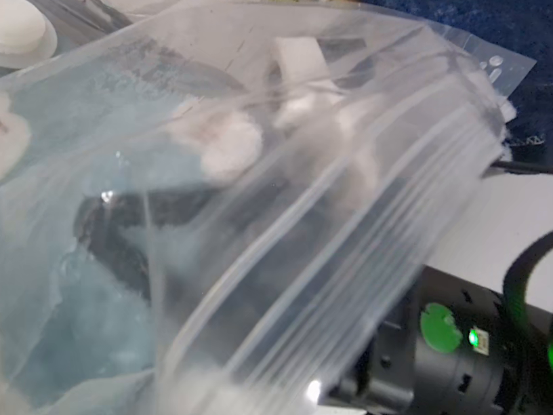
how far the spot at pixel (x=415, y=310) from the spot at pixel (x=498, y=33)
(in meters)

0.255 m.

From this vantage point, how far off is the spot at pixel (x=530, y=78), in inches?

13.7 in.

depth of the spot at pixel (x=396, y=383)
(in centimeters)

16.1 cm.

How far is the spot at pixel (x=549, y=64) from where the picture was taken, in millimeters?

351 mm.

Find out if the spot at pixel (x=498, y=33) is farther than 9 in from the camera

Yep.

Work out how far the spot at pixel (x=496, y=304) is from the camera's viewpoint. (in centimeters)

18.7 cm.

